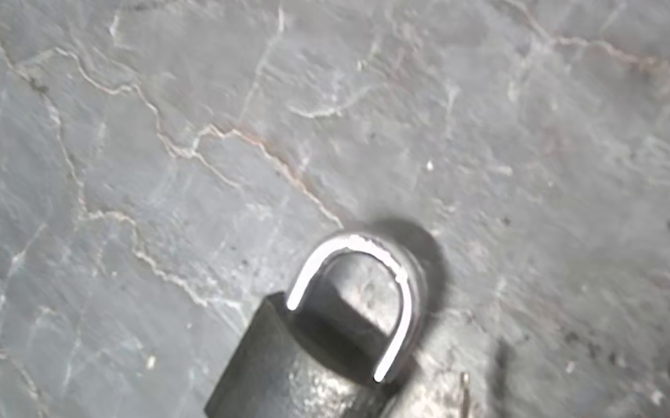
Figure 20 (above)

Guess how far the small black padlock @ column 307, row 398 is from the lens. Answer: about 101 millimeters
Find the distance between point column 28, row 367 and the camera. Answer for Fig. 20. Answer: about 155 millimeters
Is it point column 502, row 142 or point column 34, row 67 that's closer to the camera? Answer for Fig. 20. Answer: point column 502, row 142
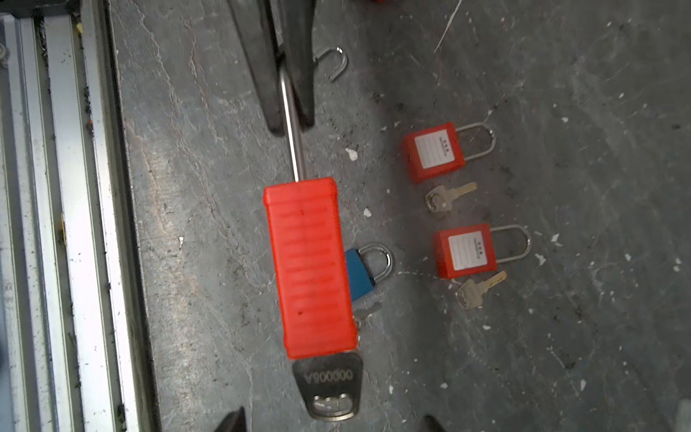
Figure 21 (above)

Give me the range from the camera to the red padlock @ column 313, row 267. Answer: about 90 millimeters
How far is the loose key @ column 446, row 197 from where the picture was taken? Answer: about 308 millimeters
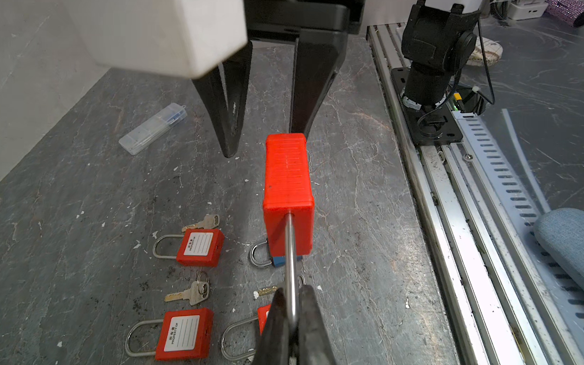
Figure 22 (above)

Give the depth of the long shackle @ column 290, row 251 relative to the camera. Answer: about 87 millimeters
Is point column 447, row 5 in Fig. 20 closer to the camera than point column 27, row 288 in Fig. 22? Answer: yes
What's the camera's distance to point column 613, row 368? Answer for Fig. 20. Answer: about 85 millimeters
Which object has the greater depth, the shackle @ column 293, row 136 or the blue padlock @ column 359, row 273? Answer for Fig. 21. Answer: the blue padlock
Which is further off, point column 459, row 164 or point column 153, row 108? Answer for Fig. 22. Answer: point column 153, row 108
